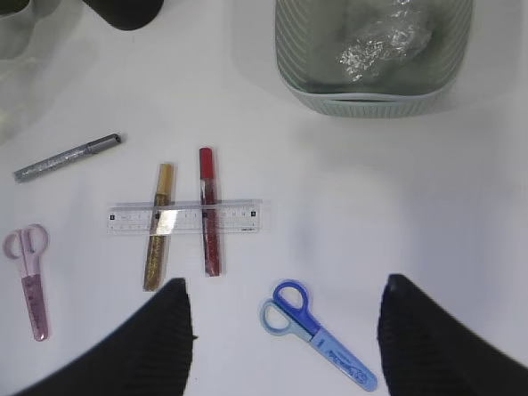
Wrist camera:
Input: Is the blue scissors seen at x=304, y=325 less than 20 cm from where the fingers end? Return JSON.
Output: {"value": false}
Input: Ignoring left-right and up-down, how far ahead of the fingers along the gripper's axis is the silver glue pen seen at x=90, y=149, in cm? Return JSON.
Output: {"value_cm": 36.1}
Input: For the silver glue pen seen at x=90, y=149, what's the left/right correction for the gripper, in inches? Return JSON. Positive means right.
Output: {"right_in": -7.9}
